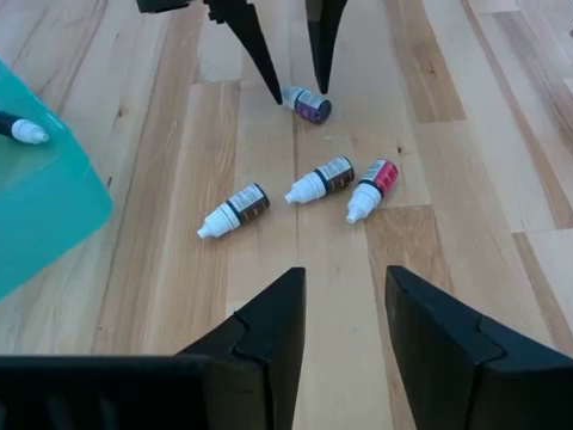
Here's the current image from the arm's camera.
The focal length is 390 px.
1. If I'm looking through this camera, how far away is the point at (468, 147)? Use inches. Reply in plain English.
The point at (468, 147) is at a depth of 10.7 in.
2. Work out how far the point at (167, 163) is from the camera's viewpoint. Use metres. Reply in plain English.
The point at (167, 163) has a depth from the camera of 0.297 m.
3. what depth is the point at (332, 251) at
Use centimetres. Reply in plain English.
The z-distance from the camera to the point at (332, 251) is 24.0 cm.
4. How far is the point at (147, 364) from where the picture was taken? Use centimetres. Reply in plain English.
The distance between the lens and the point at (147, 364) is 3.6 cm.
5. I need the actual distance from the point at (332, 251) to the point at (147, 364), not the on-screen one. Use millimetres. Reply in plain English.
The 3D distance between the point at (332, 251) and the point at (147, 364) comes to 208 mm.
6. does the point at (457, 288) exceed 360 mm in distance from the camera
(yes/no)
No.
